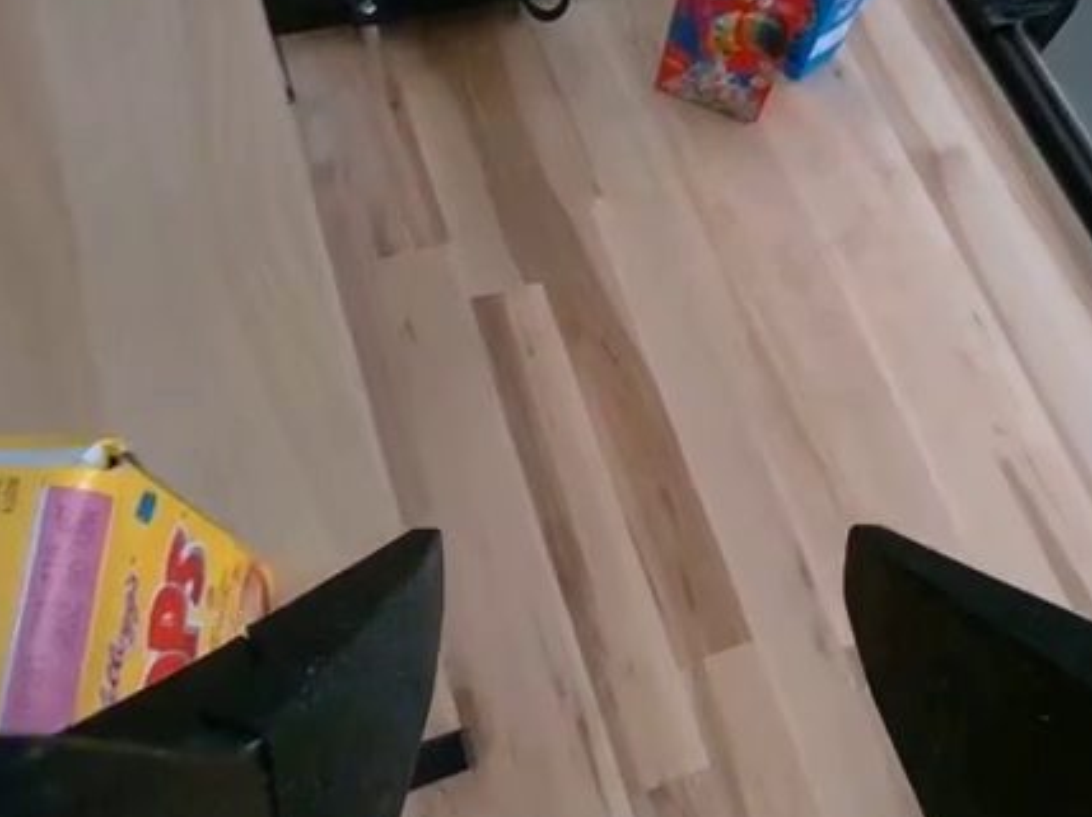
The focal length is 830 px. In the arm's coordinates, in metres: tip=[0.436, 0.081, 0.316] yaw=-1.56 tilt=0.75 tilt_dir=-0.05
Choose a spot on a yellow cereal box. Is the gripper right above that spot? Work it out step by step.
Yellow cereal box: at (77, 586)
Where the gripper would land: (558, 708)
Gap right in the image ≈ -0.100 m
Gap up in the image ≈ 0.005 m
Image right, in the arm's axes = (cos(yaw), sin(yaw)) = (cos(-1.56), sin(-1.56)) = (0.011, -1.000)
Image up, in the arm's axes = (-sin(yaw), cos(yaw)) = (1.000, 0.011)
Move = gap right × image right + gap up × image up = -0.100 × (0.011, -1.000) + 0.005 × (1.000, 0.011) = (0.004, 0.100) m
Target = tip + move = (0.436, 0.081) + (0.004, 0.100) = (0.440, 0.181) m
Distance to move = √(0.004² + 0.100²) = 0.100 m
Lined up (within 0.02 m)? 0.100 ≥ 0.02, so no
